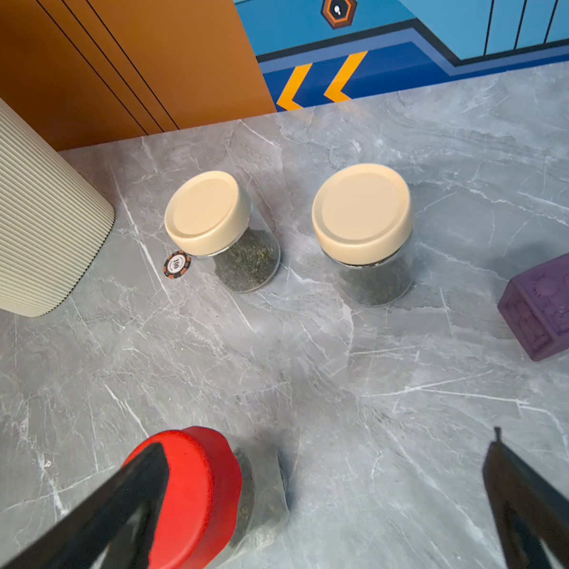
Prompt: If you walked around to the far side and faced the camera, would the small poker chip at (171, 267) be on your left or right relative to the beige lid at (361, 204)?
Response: Right.

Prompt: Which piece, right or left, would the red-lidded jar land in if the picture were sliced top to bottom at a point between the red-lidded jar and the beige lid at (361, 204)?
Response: Left.

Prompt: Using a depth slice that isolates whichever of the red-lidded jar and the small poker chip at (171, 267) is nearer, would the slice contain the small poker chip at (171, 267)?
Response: No.

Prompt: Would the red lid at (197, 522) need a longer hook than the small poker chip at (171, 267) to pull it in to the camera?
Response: No.

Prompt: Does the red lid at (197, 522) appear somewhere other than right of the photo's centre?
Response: Yes.

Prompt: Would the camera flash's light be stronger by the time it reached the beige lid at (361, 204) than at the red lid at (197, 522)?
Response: No.

